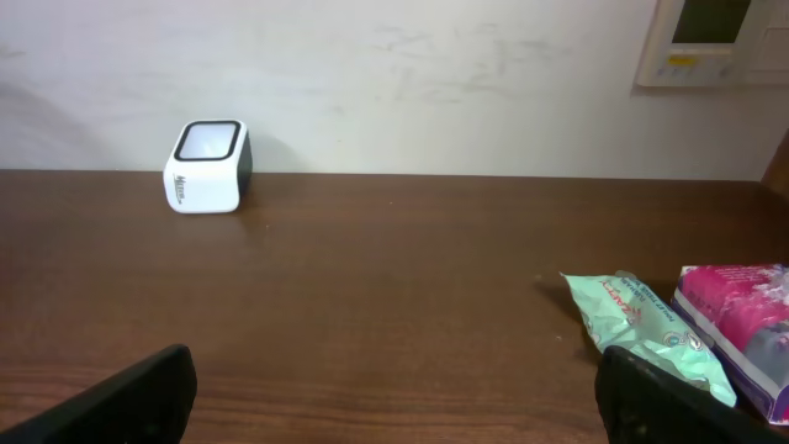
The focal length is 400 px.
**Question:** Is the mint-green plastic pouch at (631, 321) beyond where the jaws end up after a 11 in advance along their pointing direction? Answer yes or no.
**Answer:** No.

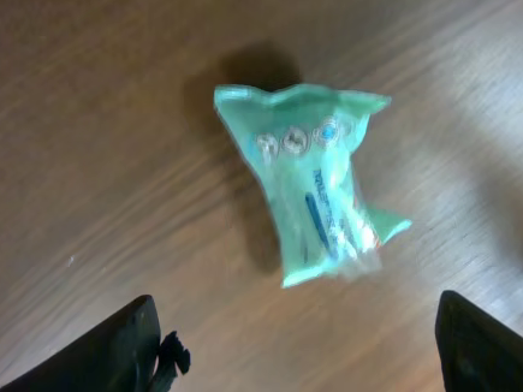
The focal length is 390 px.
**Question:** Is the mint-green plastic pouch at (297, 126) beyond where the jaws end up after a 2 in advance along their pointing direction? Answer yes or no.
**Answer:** Yes.

